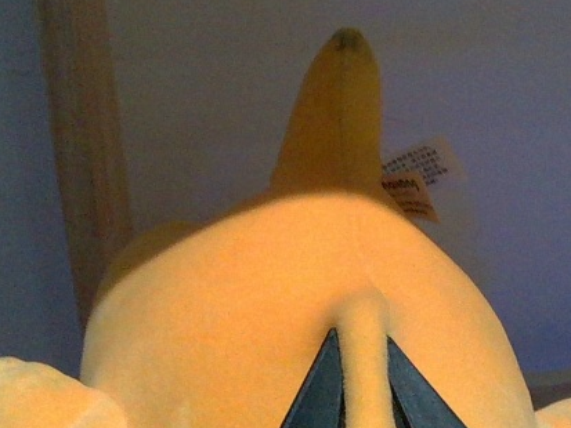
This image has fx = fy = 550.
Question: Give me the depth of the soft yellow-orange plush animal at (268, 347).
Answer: Approximately 4.1 inches

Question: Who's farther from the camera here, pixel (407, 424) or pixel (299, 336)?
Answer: Pixel (299, 336)

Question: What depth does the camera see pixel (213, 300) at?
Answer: Approximately 4.7 inches

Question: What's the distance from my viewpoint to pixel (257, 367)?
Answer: Approximately 4.0 inches

